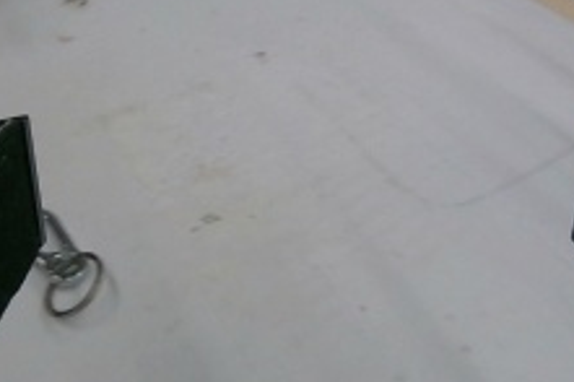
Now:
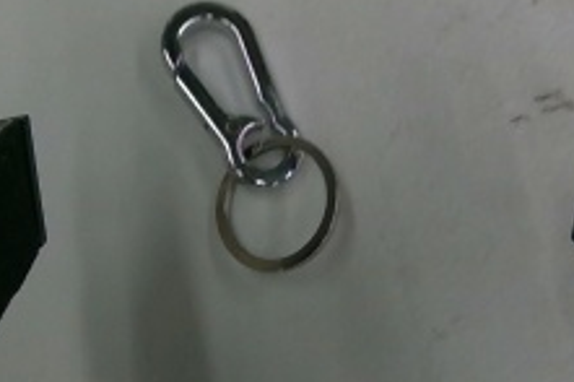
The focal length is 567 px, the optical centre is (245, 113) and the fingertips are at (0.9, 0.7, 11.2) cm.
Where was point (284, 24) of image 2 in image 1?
[73, 212]
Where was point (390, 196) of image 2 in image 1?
[137, 276]
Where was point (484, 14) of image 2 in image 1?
[172, 190]
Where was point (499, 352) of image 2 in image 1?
[202, 330]
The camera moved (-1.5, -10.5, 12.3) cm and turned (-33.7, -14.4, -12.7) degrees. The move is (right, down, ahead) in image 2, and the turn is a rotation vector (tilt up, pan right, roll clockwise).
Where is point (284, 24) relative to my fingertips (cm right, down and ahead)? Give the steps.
Same point in image 1: (73, 212)
Lens distortion: small
Without the rotation = (73, 212) rotated by (33.7, 14.4, 12.7) degrees = (236, -160)
Disparity in y = -160 - 24 = -184 px
Pixels from centre = -160 - 113 = -273 px
Depth = (focal length * move down - pixels from centre * move ahead) / disparity = (567 * (-10.5) - (-273) * 12.3) / (-184) = (-5953.5 - (-3357.9)) / (-184) = -2595.6 / (-184) = 14.1 cm
Right of the camera = (x - centre x) * depth / focal length = (284 - 245) * 14.1 / 567 = 1.0 cm
Down from the camera = (y - centre y) * depth / focal length = (24 - 113) * 14.1 / 567 = -2.2 cm
From the fingertips = (right, down, depth) - fingertips = (1.0, -2.2, 14.1) - (0.9, 0.7, 11.2) = (0.1, -2.9, 2.9) cm
Between the fingers? no
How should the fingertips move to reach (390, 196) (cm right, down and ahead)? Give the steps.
Same point in image 1: (137, 276)
Lens distortion: small
Without the rotation = (137, 276) rotated by (33.7, 14.4, 12.7) degrees = (288, -78)
Disparity in y = -78 - 196 = -274 px
Pixels from centre = -78 - 113 = -191 px
Depth = (focal length * move down - pixels from centre * move ahead) / disparity = (567 * (-10.5) - (-191) * 12.3) / (-274) = (-5953.5 - (-2349.3)) / (-274) = -3604.2 / (-274) = 13.2 cm
Right of the camera = (x - centre x) * depth / focal length = (390 - 245) * 13.2 / 567 = 3.4 cm
Down from the camera = (y - centre y) * depth / focal length = (196 - 113) * 13.2 / 567 = 1.9 cm
From the fingertips = (right, down, depth) - fingertips = (3.4, 1.9, 13.2) - (0.9, 0.7, 11.2) = (2.5, 1.2, 2.0) cm
Between the fingers? maybe
